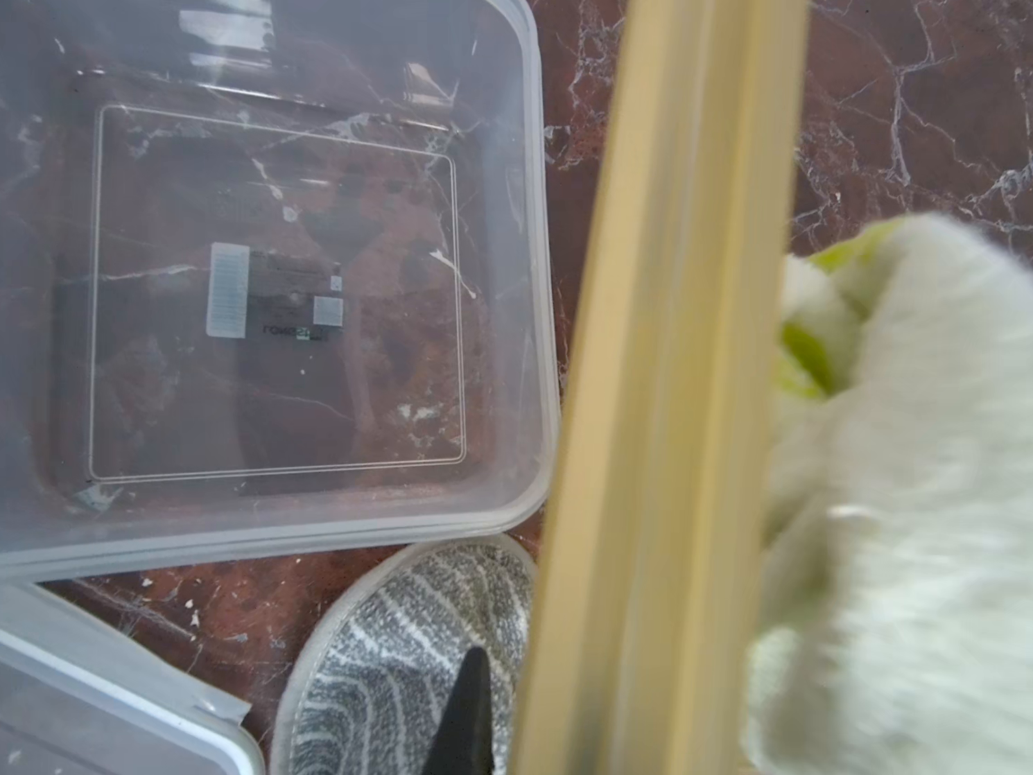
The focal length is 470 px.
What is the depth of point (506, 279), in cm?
22.1
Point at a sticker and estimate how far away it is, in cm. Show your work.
Pixel: (230, 258)
Edge pixels: (225, 337), (231, 244)
Apparent span = sqrt((231 - 225)**2 + (337 - 244)**2) = 93 px
Real span ~ 3.5 cm
Distance = focal length * real span / apparent span = 470 * 3.5 / 93 = 17.7 cm
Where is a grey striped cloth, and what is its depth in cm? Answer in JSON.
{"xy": [448, 596], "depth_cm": 17.4}
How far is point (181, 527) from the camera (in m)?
0.17
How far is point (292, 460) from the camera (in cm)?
18.4
